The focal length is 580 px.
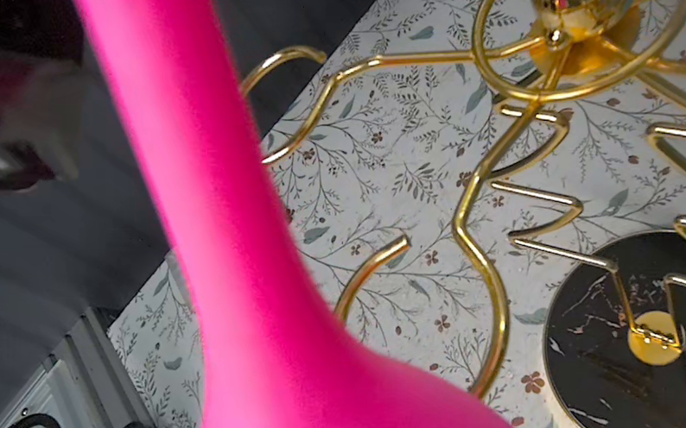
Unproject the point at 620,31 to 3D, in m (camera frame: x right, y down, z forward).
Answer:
(0.084, -0.051, 0.170)

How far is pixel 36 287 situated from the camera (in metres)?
0.73

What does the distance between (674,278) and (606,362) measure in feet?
0.23

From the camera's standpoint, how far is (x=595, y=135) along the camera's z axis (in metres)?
0.49

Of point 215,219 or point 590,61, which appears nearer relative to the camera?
point 215,219

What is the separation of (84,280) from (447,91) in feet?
1.62

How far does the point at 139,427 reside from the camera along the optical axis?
2.007 ft

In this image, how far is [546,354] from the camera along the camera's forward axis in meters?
0.40

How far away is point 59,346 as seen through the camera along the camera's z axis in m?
0.77

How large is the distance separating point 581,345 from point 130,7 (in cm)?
40.5

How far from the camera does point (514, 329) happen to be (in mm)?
444

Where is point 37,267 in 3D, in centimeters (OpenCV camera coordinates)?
(-35.1, 6.2, 72.1)

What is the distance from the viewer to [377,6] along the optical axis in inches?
29.56

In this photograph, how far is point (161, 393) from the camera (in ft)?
2.06

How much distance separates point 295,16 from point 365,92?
0.533 feet

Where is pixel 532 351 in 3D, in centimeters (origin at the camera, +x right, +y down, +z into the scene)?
(14.6, 10.0, 42.7)

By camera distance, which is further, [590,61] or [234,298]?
[590,61]

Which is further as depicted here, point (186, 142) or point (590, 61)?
point (590, 61)

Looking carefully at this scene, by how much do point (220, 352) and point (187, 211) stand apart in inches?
0.47

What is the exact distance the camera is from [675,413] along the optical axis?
0.34 m

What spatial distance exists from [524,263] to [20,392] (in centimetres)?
64.9
